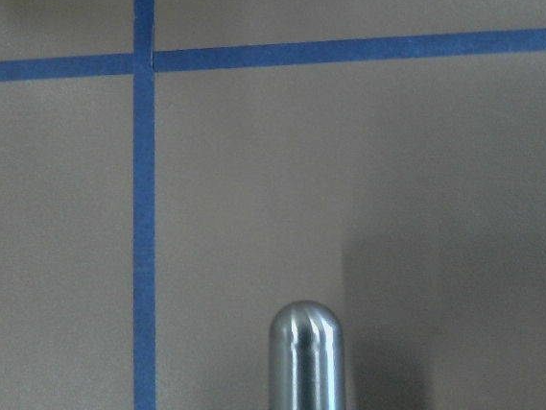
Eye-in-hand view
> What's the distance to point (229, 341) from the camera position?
~191 mm.
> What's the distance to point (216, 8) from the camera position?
~198 mm.
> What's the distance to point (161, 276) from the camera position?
~195 mm.
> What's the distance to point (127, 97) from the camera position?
~200 mm.
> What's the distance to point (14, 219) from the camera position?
~203 mm.
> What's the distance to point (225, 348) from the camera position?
~191 mm.
